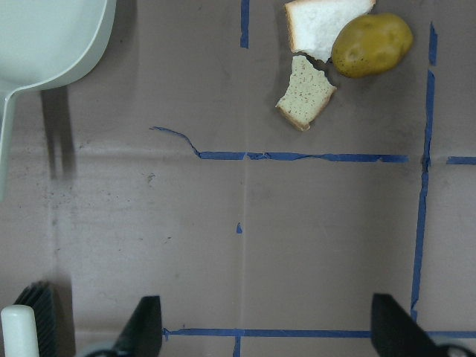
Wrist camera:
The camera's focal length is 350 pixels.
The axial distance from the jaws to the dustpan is 29 cm.
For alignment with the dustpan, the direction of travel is left.
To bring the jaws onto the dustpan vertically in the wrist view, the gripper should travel 20 cm up.
